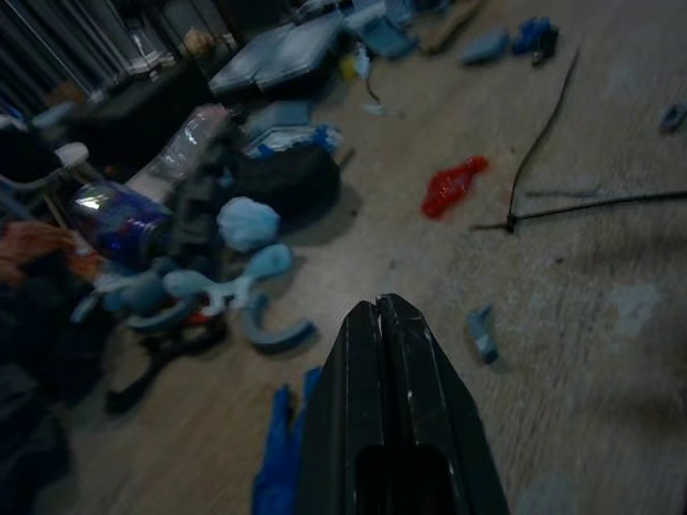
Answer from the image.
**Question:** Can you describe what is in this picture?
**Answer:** A dim, blurry view past a dark gripper shows a floor scattered with clutter, including a shiny purple packet, a red object, blue-grey pieces and a thin dark cord or strap, with more items piled on the left.

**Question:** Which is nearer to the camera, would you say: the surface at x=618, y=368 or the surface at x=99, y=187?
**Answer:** surface at x=618, y=368

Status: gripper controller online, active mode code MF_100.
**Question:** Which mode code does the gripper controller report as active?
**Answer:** The active mode code is MF_100.

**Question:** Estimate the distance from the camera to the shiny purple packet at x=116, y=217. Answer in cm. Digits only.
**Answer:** 38.0

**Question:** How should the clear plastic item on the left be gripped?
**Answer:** Gently, since it may crumple.

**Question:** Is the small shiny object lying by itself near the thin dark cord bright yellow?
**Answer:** No, it is red.

